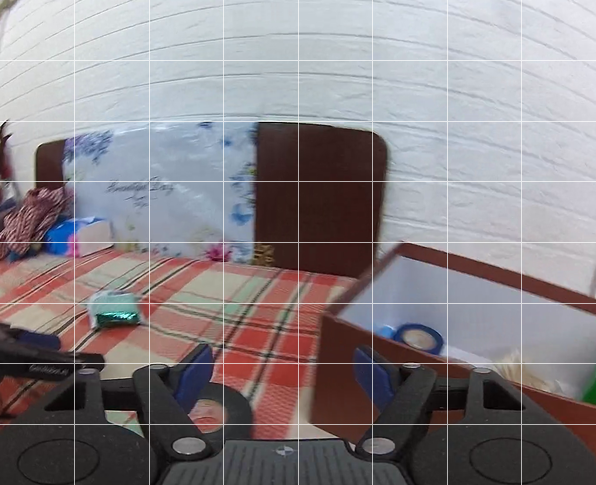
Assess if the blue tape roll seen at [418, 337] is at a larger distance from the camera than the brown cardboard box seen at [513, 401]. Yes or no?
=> Yes.
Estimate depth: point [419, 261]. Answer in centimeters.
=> 32.7
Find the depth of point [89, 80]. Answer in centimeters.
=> 55.5
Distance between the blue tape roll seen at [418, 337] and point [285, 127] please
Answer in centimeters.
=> 36.7
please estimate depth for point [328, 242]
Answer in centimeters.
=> 52.1
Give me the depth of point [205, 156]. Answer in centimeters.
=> 52.7
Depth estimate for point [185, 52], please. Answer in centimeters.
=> 50.7
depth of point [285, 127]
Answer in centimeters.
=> 49.4
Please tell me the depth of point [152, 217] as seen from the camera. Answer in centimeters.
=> 57.4
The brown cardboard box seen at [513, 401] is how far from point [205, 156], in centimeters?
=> 54.5
